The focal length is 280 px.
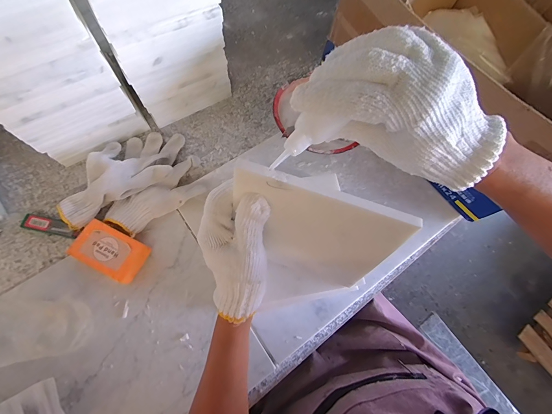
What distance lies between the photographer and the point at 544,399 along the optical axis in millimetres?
1058

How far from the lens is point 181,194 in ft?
1.49

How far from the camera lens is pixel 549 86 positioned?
466 millimetres

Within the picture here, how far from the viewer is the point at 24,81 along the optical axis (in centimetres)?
33.8

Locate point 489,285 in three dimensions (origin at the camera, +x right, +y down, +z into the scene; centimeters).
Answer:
(92.7, 34.0, 122.5)

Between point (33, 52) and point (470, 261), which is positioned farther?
point (470, 261)

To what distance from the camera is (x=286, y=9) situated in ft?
2.14

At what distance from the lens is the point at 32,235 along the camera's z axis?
44.2cm

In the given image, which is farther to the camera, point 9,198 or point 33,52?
point 9,198

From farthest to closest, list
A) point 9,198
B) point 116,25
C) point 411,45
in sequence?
point 9,198
point 116,25
point 411,45

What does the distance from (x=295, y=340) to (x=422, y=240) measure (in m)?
0.27

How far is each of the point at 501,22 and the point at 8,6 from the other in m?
0.70

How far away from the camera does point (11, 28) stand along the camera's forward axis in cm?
28.9

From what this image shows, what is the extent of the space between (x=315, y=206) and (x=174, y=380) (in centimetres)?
32.0

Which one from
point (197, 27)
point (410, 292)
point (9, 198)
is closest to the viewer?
point (197, 27)

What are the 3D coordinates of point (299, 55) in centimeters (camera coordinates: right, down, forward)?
(5.1, -32.4, 60.3)

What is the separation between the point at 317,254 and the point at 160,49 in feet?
1.16

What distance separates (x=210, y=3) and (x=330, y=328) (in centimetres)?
48.8

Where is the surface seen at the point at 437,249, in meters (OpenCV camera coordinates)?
(0.732, 0.192, 1.284)

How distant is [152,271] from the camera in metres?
0.42

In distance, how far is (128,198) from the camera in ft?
1.47

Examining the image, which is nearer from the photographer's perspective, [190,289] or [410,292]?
[190,289]

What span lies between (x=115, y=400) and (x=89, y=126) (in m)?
0.40
